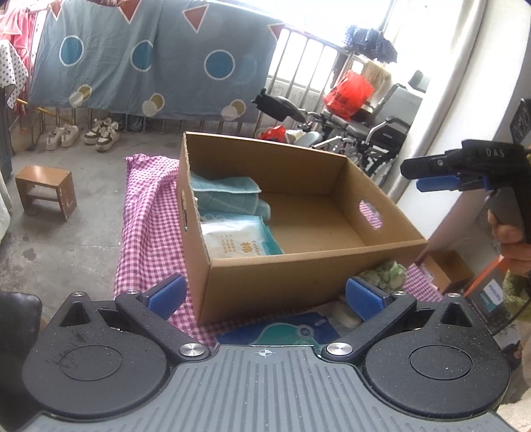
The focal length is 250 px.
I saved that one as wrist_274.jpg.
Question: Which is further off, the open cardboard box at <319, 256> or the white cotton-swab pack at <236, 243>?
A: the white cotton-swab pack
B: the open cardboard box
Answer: A

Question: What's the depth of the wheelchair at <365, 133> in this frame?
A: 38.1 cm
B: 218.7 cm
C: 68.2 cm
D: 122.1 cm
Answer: D

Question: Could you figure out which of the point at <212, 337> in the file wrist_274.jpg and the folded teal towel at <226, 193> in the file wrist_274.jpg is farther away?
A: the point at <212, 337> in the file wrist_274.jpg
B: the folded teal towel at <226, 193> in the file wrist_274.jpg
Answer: B

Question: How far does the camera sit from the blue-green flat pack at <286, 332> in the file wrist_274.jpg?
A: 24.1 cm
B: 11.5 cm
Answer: A

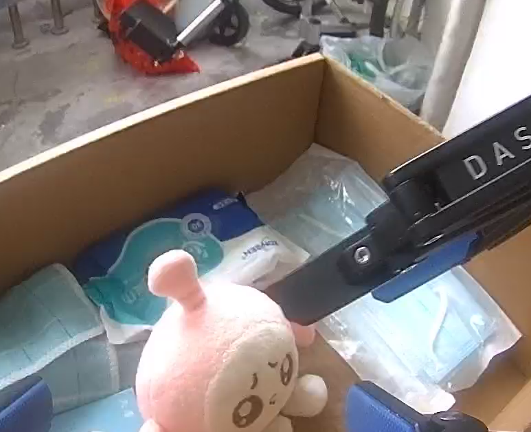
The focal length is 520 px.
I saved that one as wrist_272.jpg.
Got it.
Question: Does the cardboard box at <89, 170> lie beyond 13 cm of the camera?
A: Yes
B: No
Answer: A

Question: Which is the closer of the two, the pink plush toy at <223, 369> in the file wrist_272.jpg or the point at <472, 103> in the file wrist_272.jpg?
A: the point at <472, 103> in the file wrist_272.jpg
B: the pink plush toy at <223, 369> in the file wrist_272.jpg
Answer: B

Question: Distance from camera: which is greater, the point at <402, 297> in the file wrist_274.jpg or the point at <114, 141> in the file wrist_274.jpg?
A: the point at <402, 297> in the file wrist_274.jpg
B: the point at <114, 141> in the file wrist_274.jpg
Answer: B

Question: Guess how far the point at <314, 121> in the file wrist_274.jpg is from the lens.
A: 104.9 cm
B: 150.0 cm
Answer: B

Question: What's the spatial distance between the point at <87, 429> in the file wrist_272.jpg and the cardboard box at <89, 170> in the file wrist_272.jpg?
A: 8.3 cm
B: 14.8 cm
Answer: B

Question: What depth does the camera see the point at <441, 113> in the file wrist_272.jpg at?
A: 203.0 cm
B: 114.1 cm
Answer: B

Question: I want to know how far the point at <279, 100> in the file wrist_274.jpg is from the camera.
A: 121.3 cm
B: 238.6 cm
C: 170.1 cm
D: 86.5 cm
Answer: A

